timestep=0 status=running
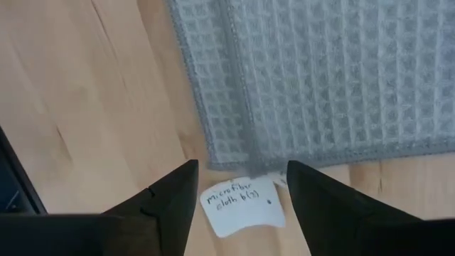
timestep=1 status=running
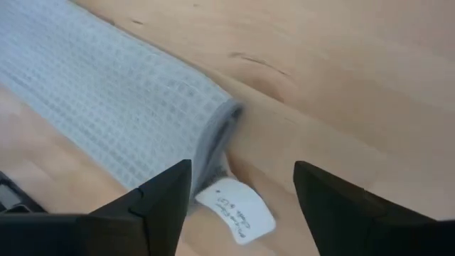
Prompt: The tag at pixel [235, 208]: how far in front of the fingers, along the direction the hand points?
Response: 1.3 in

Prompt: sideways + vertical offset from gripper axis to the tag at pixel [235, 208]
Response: 0.2 in to the left, then 2.0 in down

